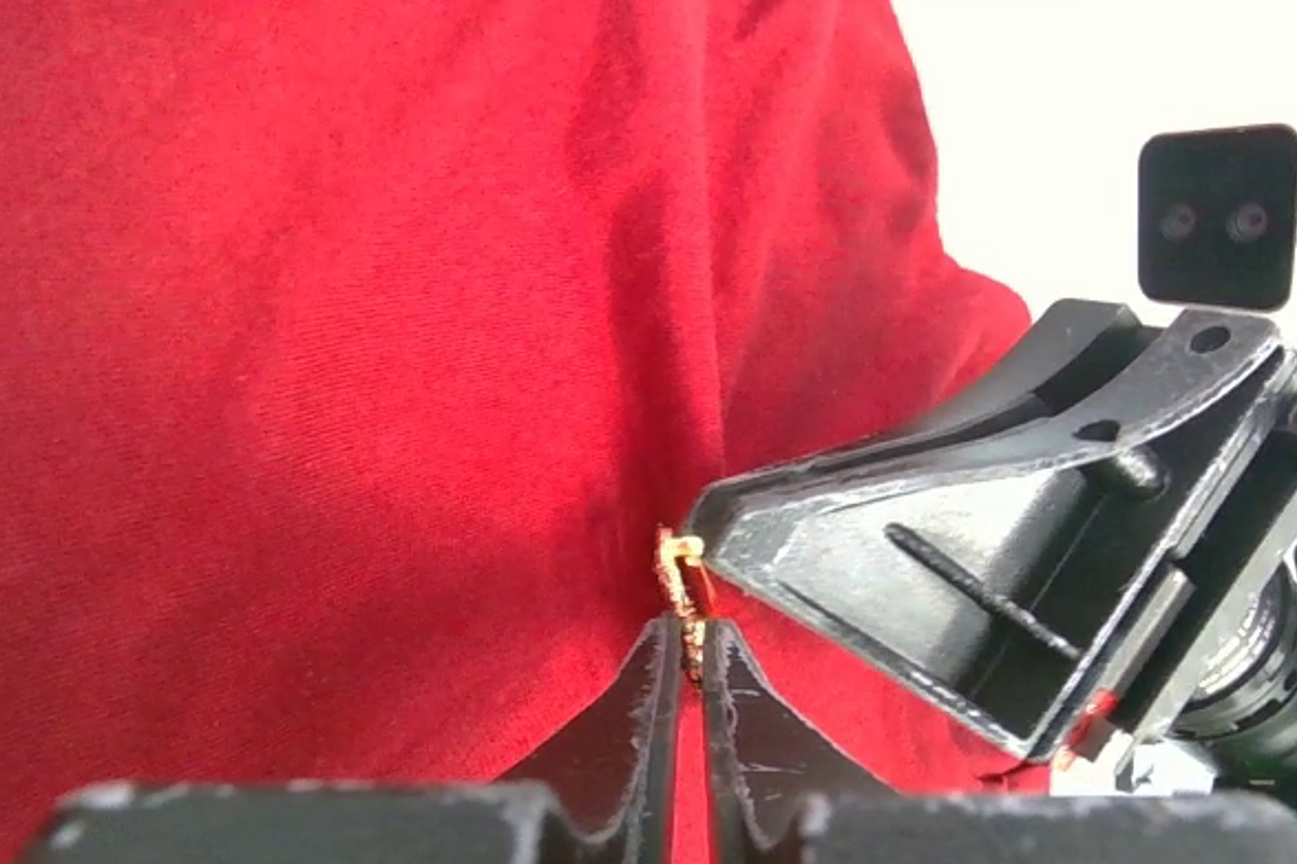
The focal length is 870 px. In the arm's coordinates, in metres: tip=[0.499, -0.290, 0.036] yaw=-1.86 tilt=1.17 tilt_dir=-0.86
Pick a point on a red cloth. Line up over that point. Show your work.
Red cloth: at (389, 308)
Spot straight below the gripper: (603, 632)
Gap right in the image ≈ -0.045 m
Gap up in the image ≈ 0.051 m
Image right, in the arm's axes = (cos(yaw), sin(yaw)) = (cos(-1.86), sin(-1.86)) = (-0.285, -0.958)
Image up, in the arm's axes = (-sin(yaw), cos(yaw)) = (0.958, -0.285)
Move = gap right * image right + gap up * image up = -0.045 * (-0.285, -0.958) + 0.051 * (0.958, -0.285) = (0.062, 0.029) m
New position = tip + move = (0.499, -0.290) + (0.062, 0.029) = (0.561, -0.261) m
Length of the move = sqrt(0.062^2 + 0.029^2) = 0.068 m
Lined up already (within 0.02 m)? 0.068 >= 0.02, so no
